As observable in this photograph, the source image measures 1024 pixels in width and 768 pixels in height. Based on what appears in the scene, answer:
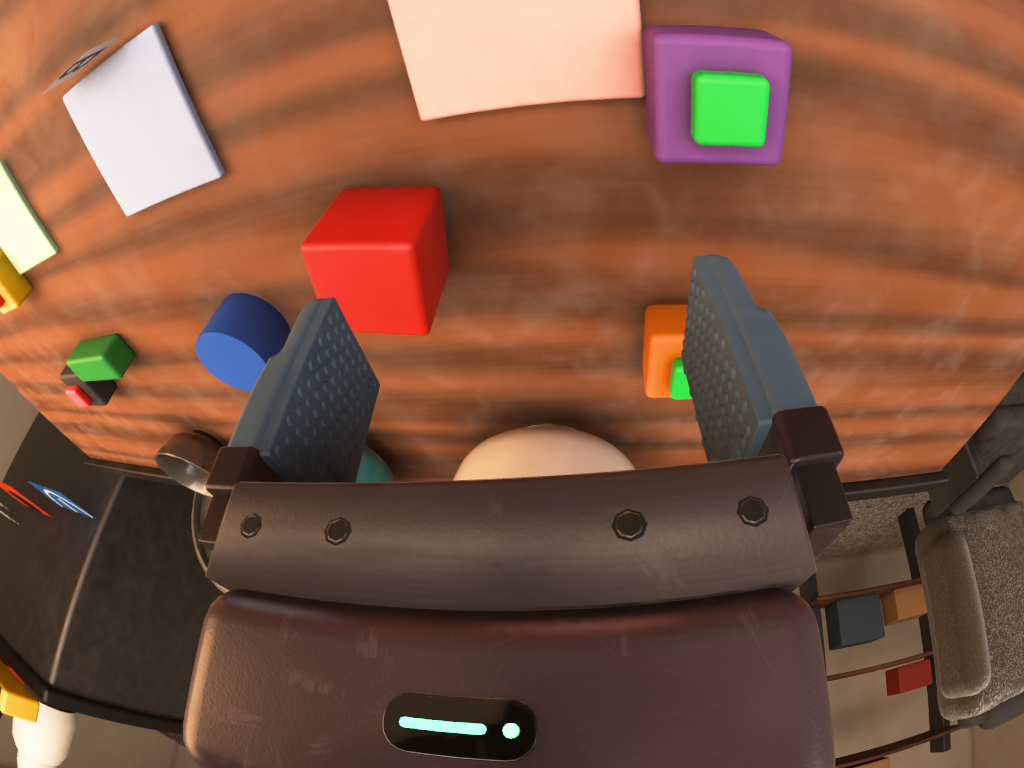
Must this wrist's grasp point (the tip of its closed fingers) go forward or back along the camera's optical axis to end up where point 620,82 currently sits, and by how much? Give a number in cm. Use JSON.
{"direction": "forward", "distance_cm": 1.9}

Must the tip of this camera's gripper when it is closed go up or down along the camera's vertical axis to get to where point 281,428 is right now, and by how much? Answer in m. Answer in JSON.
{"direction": "down", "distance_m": 0.026}

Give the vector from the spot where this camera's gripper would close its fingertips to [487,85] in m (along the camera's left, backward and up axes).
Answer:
(0.010, -0.026, 0.098)

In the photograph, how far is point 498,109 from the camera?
169 mm

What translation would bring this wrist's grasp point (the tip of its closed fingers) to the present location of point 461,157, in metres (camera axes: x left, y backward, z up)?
(0.023, -0.058, 0.081)

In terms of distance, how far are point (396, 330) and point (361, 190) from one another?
0.223 feet

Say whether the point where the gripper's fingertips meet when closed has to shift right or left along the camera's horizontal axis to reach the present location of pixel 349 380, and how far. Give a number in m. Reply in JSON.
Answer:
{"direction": "left", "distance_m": 0.047}

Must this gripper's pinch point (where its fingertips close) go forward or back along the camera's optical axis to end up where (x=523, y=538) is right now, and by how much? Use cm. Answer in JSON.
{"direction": "back", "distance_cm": 6.8}

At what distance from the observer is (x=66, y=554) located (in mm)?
896

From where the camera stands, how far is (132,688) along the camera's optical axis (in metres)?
0.907

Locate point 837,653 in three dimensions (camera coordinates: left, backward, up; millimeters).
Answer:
(-2332, -2453, -1931)

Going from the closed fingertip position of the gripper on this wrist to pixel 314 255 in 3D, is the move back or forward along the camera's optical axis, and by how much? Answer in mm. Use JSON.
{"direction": "forward", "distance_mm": 44}

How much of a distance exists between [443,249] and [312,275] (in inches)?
2.51

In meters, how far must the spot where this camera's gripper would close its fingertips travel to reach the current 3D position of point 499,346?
0.149

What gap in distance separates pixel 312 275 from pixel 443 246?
6.4cm

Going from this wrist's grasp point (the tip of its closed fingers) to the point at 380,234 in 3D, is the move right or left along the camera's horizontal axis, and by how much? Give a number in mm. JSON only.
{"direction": "left", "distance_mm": 52}

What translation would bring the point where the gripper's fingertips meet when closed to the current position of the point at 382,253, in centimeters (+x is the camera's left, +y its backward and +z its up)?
(5.0, -4.1, 3.4)

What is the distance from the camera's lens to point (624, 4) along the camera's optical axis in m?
0.125

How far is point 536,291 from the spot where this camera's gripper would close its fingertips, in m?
0.118

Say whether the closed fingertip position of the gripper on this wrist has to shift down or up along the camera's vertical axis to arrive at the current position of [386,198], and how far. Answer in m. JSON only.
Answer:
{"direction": "up", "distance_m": 0.065}
